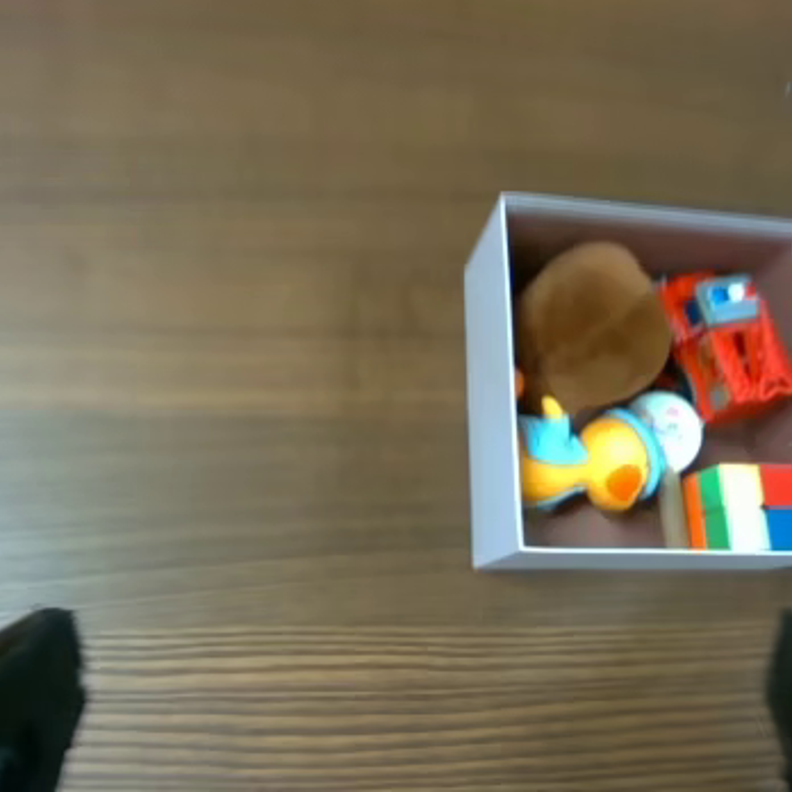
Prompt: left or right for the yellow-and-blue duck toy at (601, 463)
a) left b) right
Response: b

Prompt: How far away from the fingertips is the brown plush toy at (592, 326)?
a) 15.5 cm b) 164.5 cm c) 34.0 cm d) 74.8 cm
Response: c

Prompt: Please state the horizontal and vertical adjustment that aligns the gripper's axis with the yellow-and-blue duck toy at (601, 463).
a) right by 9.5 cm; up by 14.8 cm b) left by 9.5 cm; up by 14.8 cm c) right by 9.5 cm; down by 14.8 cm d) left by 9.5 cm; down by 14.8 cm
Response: c

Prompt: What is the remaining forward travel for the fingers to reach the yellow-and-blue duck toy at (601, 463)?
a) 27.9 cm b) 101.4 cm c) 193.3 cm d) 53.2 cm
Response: a

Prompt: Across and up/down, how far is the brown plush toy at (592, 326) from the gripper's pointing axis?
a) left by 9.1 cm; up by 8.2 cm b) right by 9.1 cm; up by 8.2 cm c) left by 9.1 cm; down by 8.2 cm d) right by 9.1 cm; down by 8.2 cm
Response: d

